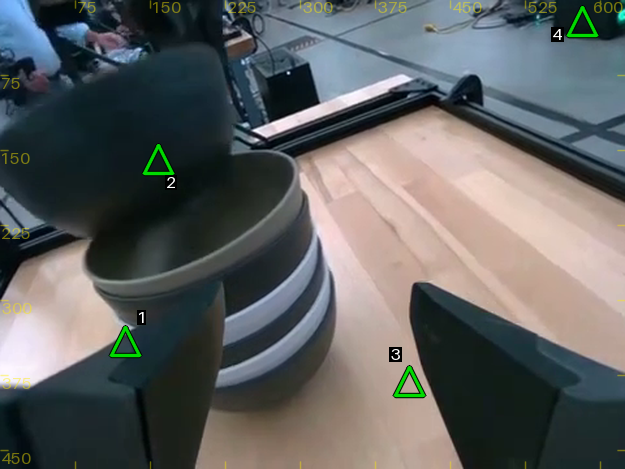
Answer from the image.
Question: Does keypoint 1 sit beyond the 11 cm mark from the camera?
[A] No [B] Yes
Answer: [A] No

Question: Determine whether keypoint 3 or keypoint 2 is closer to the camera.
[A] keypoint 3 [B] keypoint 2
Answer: [B] keypoint 2

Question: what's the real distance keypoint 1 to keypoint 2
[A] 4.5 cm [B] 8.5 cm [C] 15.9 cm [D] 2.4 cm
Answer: [C] 15.9 cm

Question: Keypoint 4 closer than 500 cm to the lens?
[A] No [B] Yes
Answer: [B] Yes

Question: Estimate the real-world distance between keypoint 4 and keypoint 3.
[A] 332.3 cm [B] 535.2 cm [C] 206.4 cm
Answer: [A] 332.3 cm

